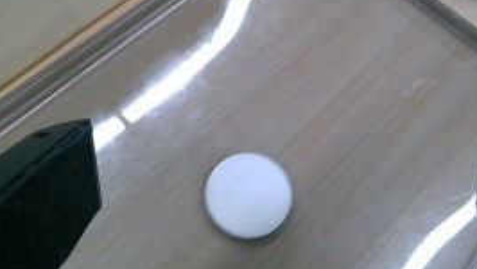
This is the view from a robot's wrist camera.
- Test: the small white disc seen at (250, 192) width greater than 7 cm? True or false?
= false
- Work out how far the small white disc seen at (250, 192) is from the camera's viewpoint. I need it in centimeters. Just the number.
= 16.1
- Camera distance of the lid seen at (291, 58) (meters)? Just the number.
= 0.193
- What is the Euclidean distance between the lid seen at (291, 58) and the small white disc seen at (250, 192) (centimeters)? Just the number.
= 7.2
